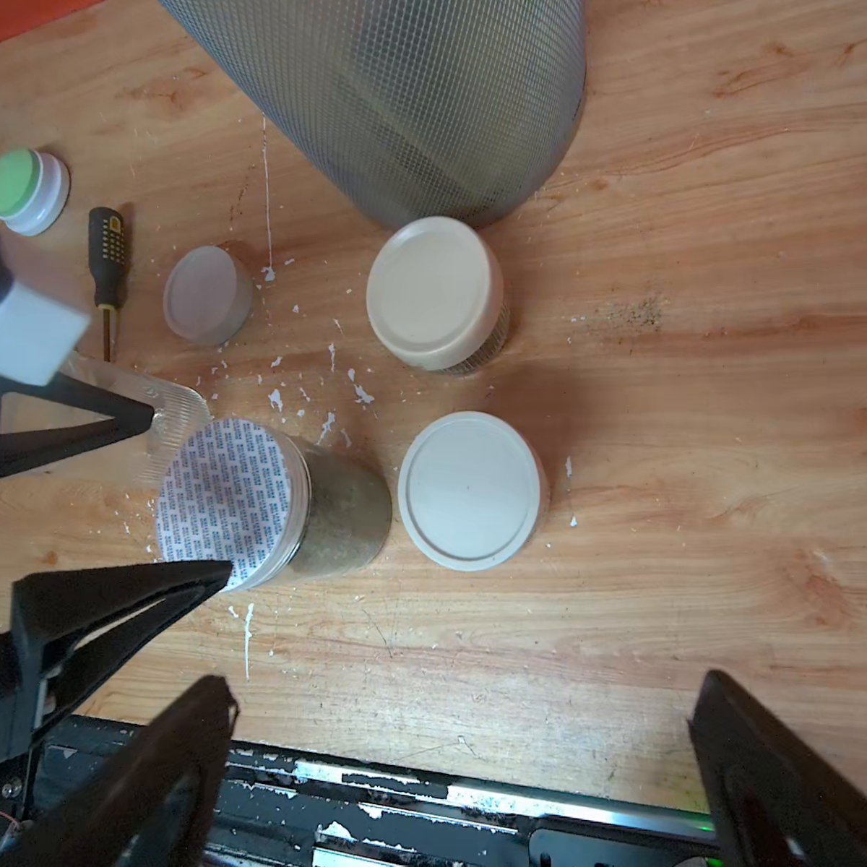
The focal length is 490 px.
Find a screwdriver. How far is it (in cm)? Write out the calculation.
Pixel: (105, 221)
Endpoints: (104, 206), (111, 332)
Size in pixels = √((111 - 104)² + (332 - 206)²) = 126 px
Physical size ≈ 11.4 cm
Depth = focal length · physical size / size in pixels = 490 · 11.4 / 126 = 44.3 cm
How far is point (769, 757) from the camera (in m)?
0.075
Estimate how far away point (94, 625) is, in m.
0.172
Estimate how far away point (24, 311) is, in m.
0.136
